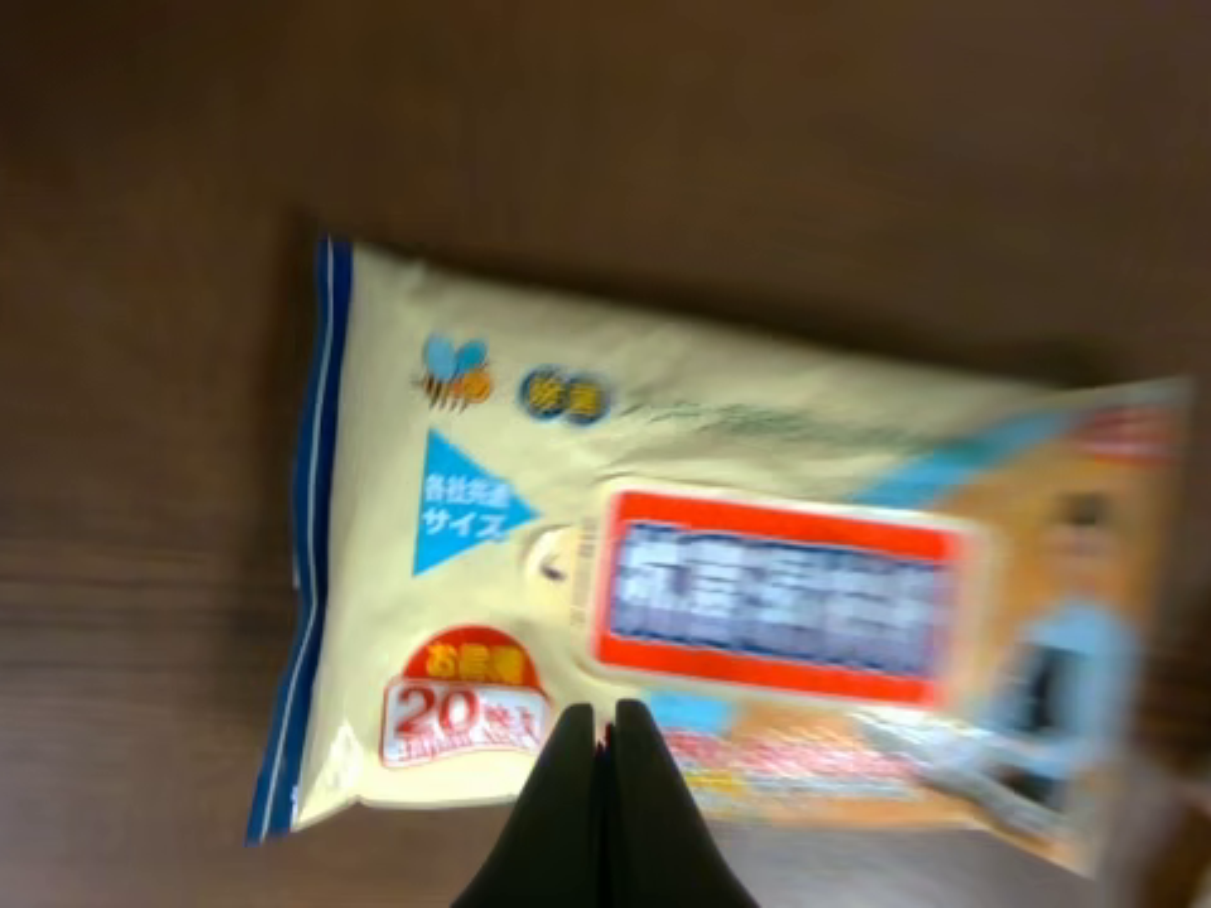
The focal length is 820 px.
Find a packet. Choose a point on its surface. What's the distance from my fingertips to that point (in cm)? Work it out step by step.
Where the fingertips would meet: pixel (603, 746), depth: about 9.5 cm
Packet: pixel (798, 541), depth: about 19.2 cm
Ahead = object depth - fingertip depth = 19.2 - 9.5 = 9.7 cm
Right of the fingertips: about 4.5 cm
Down from the fingertips: about -1.4 cm
Straight-line distance = sqrt(ahead^2 + right^2 + down^2) = sqrt(9.7^2 + 4.5^2 + (-1.4)^2) = 10.8 cm
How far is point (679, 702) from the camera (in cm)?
19.3
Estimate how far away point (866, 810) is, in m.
0.21
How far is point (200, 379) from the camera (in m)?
0.20
